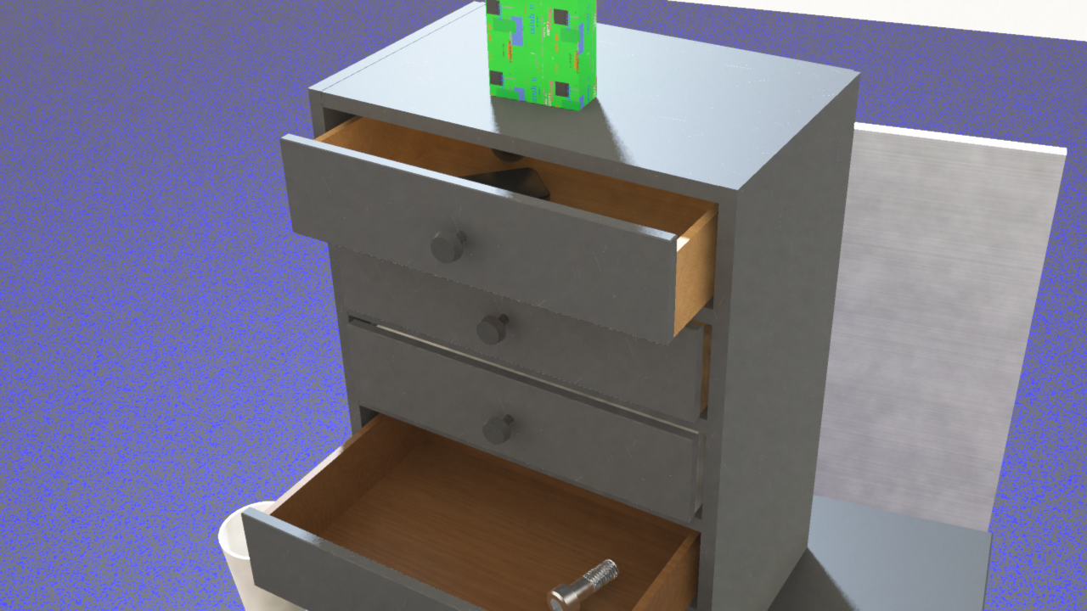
Input: Could you tell me how far apart point [514, 536] and the bolt at [582, 587] really are (meters)? Return JSON.
Output: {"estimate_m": 0.12}
Input: Depth estimate for the bolt at [582, 587], please. Give it in meters. Return JSON.
Output: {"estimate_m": 1.23}
Input: what depth is point [363, 49] at
Give it in meters. Return JSON.
Output: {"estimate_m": 5.48}
